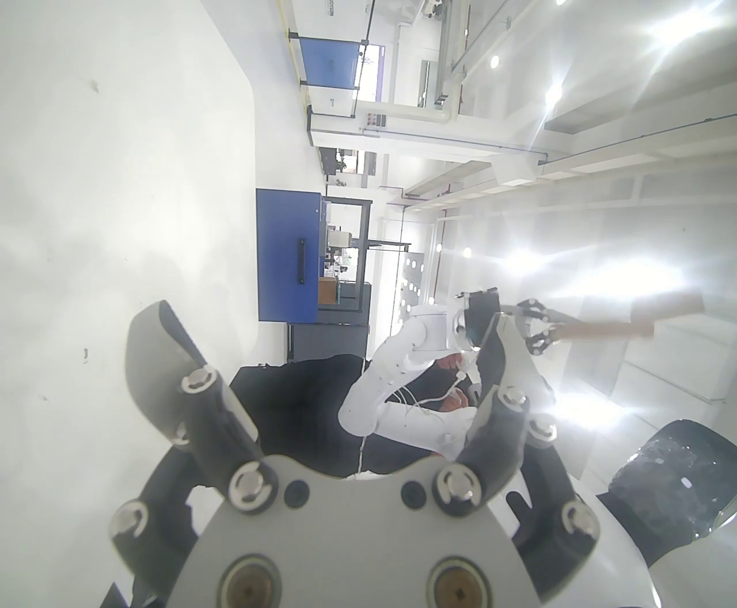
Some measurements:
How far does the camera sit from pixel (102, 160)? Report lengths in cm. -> 20.7 cm
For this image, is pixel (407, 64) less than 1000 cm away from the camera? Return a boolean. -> true
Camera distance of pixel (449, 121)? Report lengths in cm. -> 526.6 cm
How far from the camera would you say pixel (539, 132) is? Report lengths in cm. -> 460.9 cm
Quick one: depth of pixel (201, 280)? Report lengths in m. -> 0.398 m
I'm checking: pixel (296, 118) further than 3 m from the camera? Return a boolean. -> true
